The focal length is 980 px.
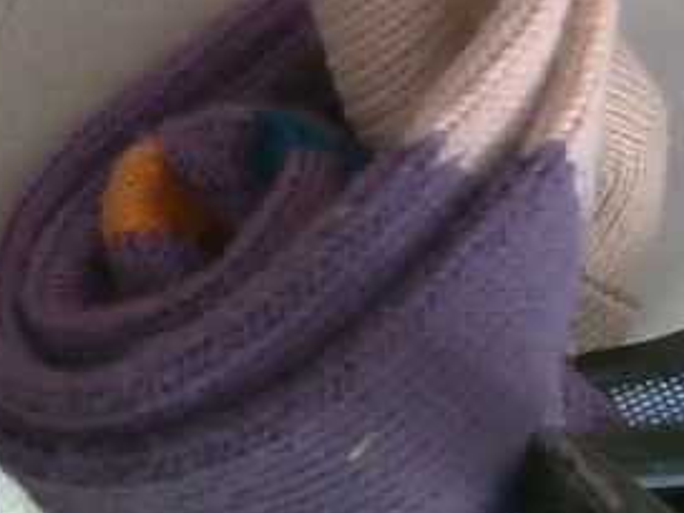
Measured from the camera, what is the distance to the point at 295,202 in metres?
0.084

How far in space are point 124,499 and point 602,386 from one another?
0.078 m

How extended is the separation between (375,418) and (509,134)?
0.080 feet

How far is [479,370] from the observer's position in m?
0.080

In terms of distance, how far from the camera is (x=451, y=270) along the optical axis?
0.243 ft

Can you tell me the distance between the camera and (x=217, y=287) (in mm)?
79

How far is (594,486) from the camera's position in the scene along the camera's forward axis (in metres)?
0.082

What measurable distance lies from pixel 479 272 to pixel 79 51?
0.165 feet

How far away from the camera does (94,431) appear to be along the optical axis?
0.241 feet

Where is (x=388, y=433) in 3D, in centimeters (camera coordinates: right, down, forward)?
(0.3, 1.3, 7.6)

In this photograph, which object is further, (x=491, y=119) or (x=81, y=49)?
(x=81, y=49)

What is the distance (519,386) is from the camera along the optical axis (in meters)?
0.084

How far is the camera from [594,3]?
8.5cm

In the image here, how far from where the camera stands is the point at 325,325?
7.3cm

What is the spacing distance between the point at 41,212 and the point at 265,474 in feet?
0.135

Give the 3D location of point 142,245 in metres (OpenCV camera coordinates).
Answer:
(-0.018, -0.001, 0.087)

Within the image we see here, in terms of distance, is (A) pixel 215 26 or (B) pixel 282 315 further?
(A) pixel 215 26

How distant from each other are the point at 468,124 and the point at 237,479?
0.032 m

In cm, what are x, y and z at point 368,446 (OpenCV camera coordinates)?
(0.2, 1.4, 7.5)
